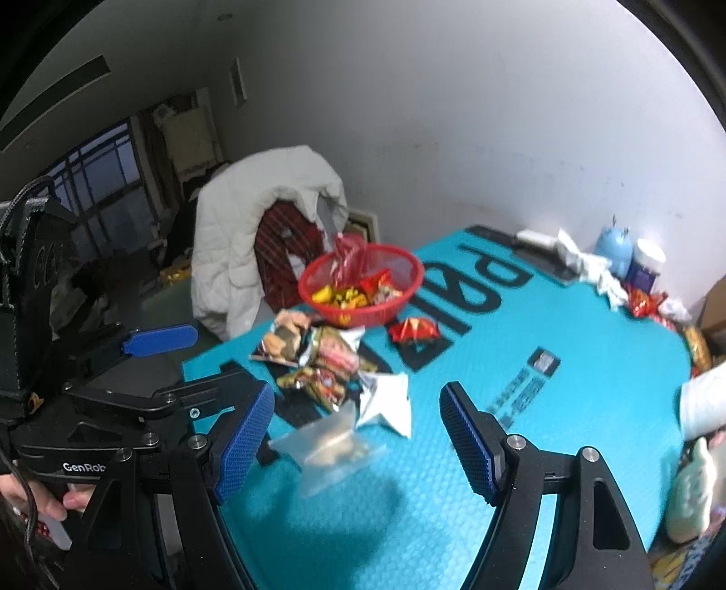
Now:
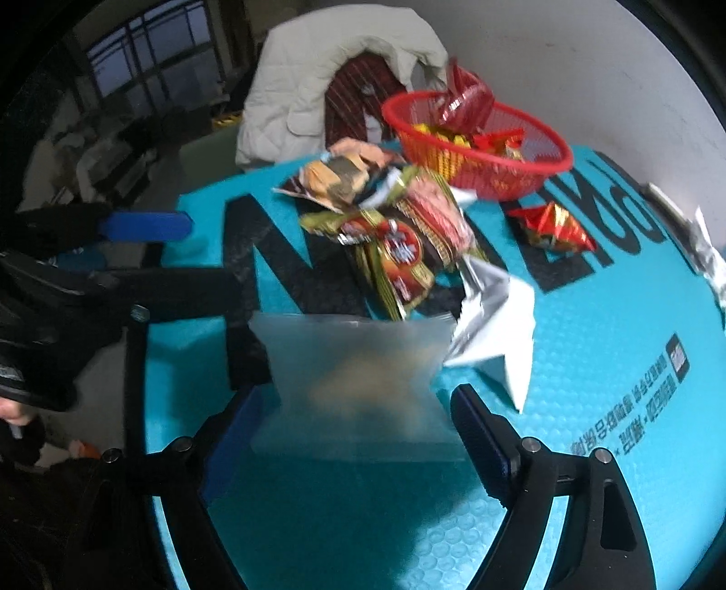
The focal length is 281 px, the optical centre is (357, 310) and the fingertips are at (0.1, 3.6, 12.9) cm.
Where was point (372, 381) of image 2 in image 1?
[330, 443]
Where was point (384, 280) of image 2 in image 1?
[323, 397]
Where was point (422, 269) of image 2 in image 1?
[338, 386]
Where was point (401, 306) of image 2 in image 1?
[334, 405]
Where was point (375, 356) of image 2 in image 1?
[329, 431]
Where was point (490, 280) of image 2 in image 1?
[371, 381]
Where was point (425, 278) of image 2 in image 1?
[341, 390]
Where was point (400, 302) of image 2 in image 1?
[333, 404]
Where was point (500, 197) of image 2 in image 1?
[382, 322]
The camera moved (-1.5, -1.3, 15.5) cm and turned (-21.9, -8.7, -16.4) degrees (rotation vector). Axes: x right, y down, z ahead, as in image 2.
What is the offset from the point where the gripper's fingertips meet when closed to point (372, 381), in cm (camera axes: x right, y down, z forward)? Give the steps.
Match in image 1: (330, 443)
Lens distortion: too large to triangulate
Estimated depth: about 13.4 cm
Right of the camera = (x - centre x) * depth / focal length = (372 - 357) * 13.4 / 281 = 0.7 cm
Down from the camera = (y - centre y) * depth / focal length = (381 - 310) * 13.4 / 281 = 3.4 cm
Offset = (right, down, depth) - fingertips = (0.7, 3.4, 13.4) - (0.1, 3.6, 12.9) = (0.6, -0.2, 0.5) cm
If I closed now, would that point be between the fingertips? maybe
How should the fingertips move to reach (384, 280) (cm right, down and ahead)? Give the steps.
Match in image 1: (323, 397)
Lens distortion: too large to triangulate
Estimated depth: about 13.0 cm
Right of the camera = (x - centre x) * depth / focal length = (384 - 357) * 13.0 / 281 = 1.2 cm
Down from the camera = (y - centre y) * depth / focal length = (280 - 310) * 13.0 / 281 = -1.4 cm
Offset = (right, down, depth) - fingertips = (1.2, -1.4, 13.0) - (0.1, 3.6, 12.9) = (1.1, -5.0, 0.1) cm
If I closed now, would that point be between the fingertips? no
